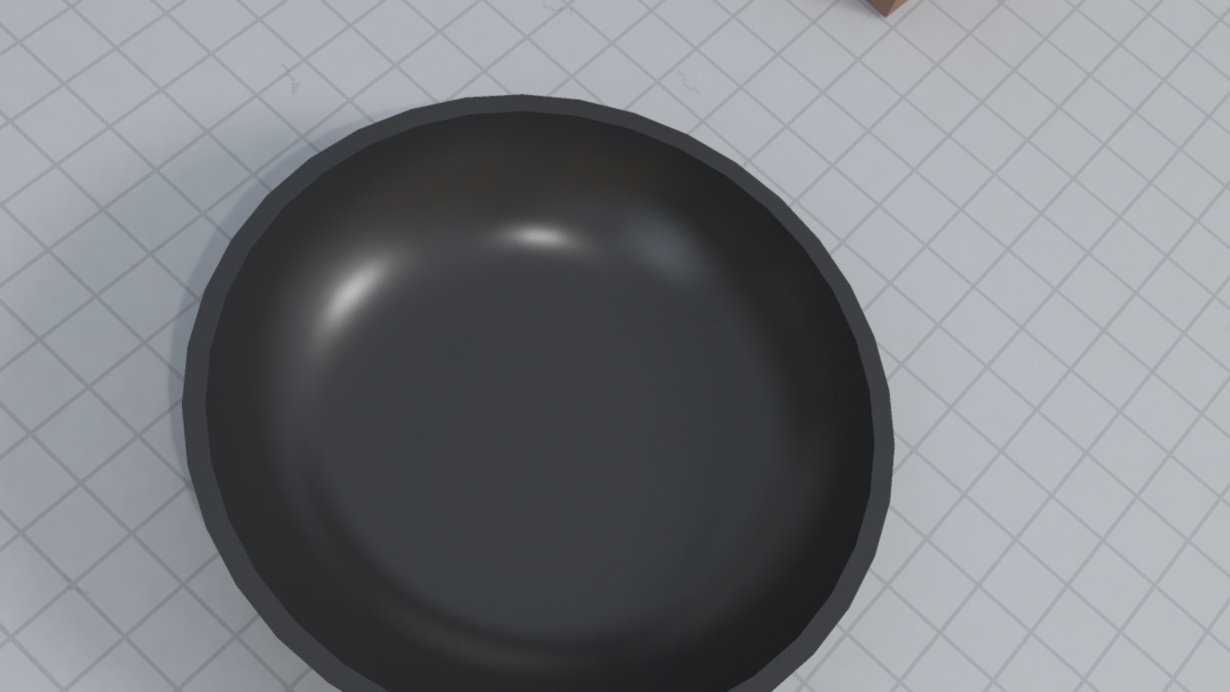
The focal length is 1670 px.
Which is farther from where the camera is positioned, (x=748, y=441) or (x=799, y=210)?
(x=799, y=210)

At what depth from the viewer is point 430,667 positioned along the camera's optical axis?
221 millimetres

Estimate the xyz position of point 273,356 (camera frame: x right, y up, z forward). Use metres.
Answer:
(-0.048, -0.002, 0.235)

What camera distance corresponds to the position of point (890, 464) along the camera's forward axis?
9.24 inches

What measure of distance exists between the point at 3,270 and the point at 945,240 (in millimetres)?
150

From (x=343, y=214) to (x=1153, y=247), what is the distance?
0.140 meters

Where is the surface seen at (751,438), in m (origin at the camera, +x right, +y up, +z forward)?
(0.020, -0.014, 0.249)

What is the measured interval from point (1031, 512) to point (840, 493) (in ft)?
0.134

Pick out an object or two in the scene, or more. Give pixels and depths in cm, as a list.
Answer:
- bowl (537, 410): 24.7 cm

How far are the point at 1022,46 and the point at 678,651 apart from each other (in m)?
0.136

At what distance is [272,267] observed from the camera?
0.235 m

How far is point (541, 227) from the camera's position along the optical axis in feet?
0.841

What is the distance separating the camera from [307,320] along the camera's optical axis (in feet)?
0.788

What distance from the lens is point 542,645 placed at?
23.1 cm

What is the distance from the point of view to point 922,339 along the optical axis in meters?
0.270

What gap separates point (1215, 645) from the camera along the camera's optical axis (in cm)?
25.7

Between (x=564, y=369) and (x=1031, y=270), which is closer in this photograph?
(x=564, y=369)
